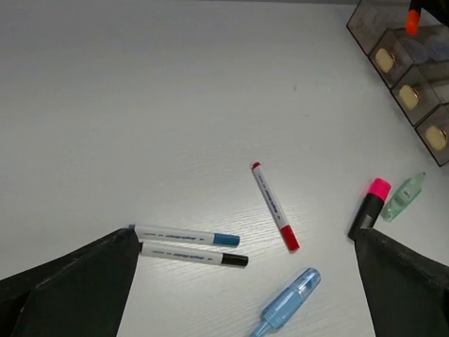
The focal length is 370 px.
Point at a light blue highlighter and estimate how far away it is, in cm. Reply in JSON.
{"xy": [286, 305], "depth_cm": 39.7}
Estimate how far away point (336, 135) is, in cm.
54.9
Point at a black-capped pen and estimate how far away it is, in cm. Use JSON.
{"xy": [193, 257], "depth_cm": 39.9}
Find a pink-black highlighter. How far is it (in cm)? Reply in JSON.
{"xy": [369, 207], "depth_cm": 49.0}
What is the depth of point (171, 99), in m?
0.487
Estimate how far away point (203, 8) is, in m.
0.586
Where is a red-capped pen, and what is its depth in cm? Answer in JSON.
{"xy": [274, 206], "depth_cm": 45.7}
